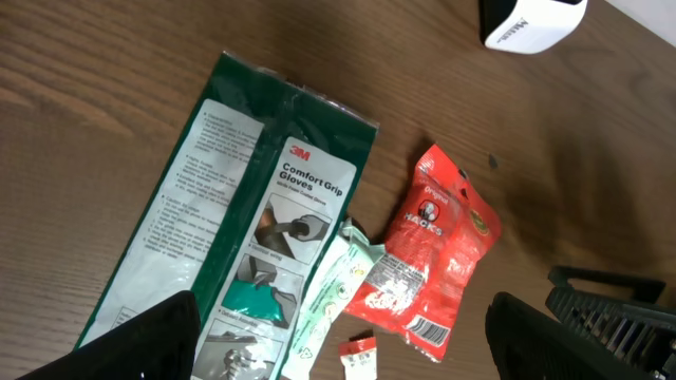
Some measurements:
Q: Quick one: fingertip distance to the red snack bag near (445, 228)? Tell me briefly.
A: Something like 213 mm.
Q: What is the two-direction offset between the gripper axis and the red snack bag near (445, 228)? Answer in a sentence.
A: To center the red snack bag near (445, 228) on the tool axis, the gripper moves 89 mm to the right and 83 mm down.
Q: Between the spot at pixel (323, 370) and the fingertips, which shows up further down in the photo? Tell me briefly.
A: In the photo, the spot at pixel (323, 370) appears further down.
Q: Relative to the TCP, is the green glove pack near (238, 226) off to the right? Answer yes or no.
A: No.
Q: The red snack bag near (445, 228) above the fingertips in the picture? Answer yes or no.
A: Yes.
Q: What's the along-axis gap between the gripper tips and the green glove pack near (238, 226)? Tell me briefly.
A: Approx. 140 mm.
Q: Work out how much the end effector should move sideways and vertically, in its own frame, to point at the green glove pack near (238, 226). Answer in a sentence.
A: Move 73 mm to the left and 60 mm down.
